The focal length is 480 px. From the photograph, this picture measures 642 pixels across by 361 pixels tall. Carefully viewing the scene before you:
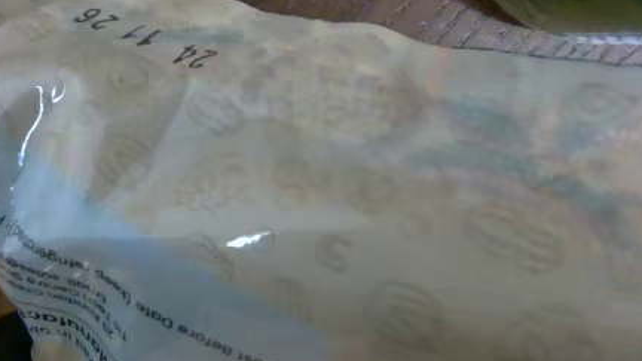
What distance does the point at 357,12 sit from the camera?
0.341ft

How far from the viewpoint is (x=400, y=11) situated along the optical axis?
0.344ft

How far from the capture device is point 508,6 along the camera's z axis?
0.313 ft

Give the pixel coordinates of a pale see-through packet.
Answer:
[357,199]

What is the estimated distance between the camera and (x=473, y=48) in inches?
4.22

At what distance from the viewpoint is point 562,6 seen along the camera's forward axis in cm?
8.1
